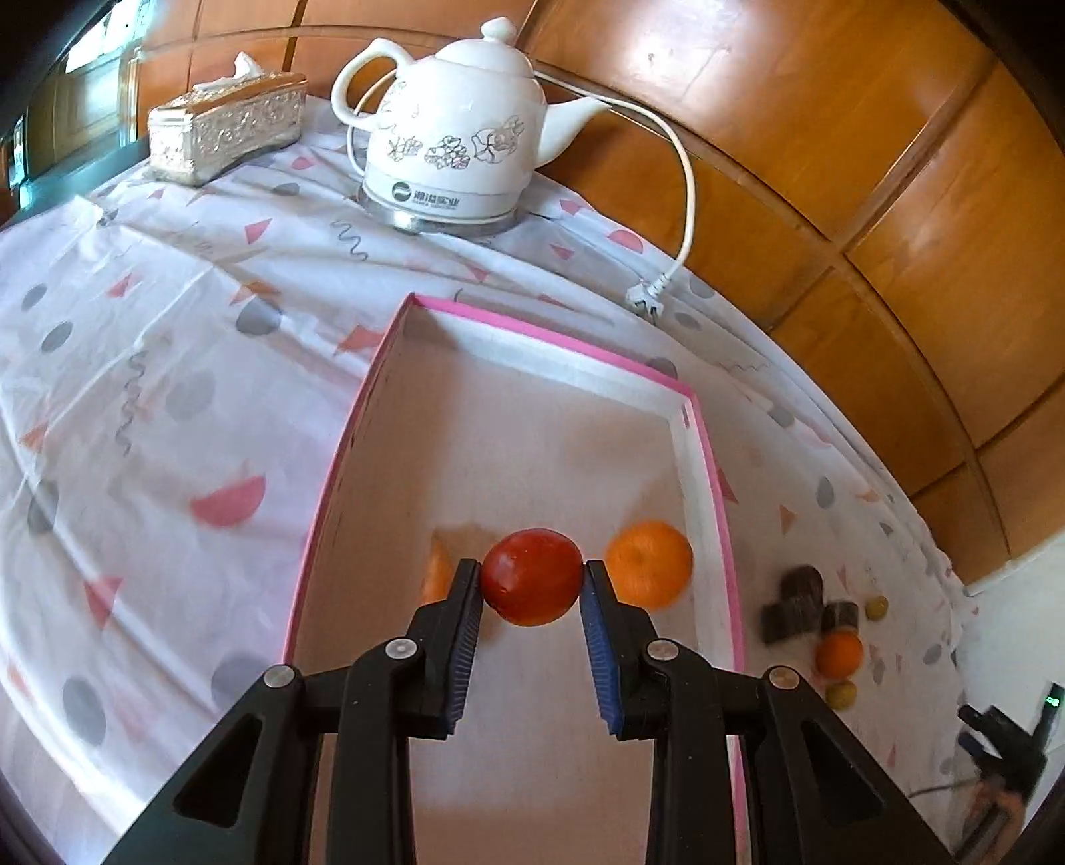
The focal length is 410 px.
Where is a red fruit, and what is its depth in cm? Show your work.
Location: (534, 571)
Opposite edges: (480, 577), (582, 577)
Span in the image = 582 - 480 = 102 px
True span ~ 2.8 cm
Distance from the camera = focal length * true span / span in the image = 410 * 2.8 / 102 = 11.3 cm
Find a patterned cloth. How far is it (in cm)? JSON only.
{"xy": [190, 341], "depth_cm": 16.5}
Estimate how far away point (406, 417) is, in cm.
18.9
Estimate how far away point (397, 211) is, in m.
0.271
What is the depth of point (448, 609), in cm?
9.0
